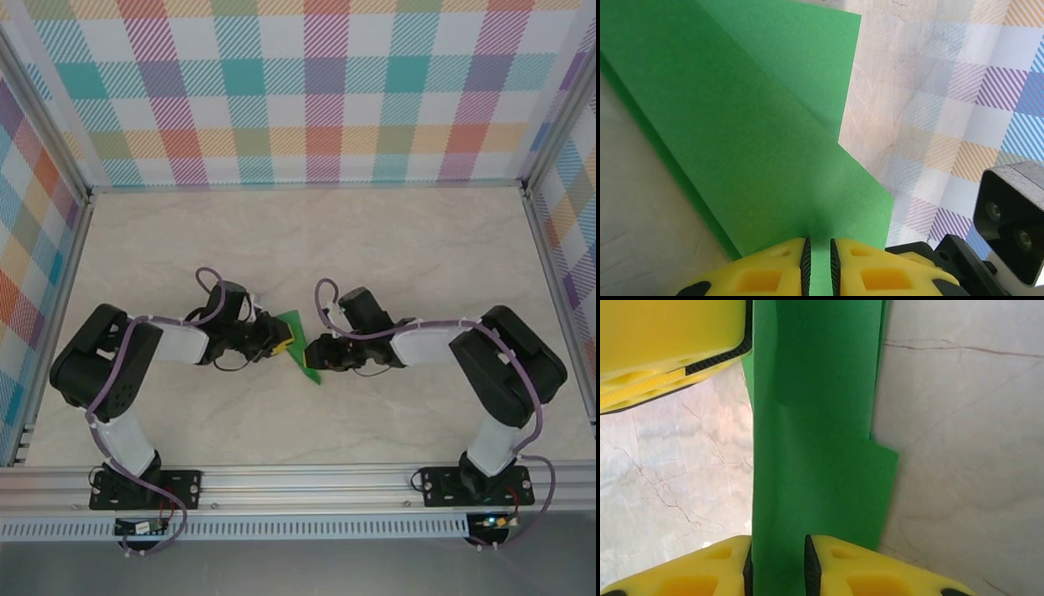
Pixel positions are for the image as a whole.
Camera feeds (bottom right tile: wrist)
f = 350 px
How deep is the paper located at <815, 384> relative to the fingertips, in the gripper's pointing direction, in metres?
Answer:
0.024 metres
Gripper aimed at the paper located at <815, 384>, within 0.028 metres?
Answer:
No
